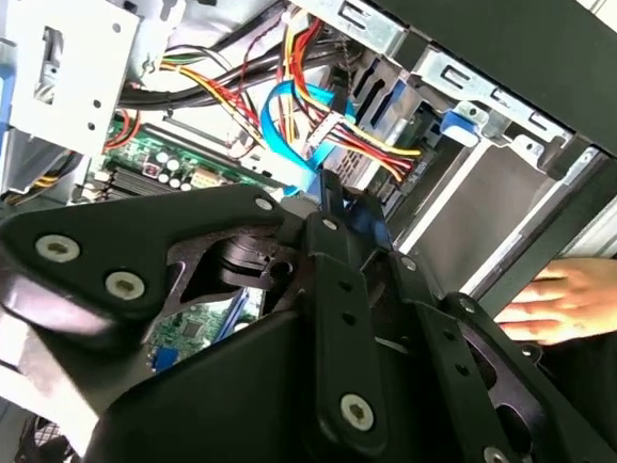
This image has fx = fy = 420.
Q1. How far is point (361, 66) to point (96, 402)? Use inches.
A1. 10.7 in

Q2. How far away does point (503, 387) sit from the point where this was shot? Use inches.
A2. 4.0 in

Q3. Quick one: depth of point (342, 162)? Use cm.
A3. 25.1 cm

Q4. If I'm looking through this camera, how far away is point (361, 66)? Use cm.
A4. 28.6 cm

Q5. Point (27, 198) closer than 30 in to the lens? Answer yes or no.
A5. Yes

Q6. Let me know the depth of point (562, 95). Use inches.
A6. 6.6 in

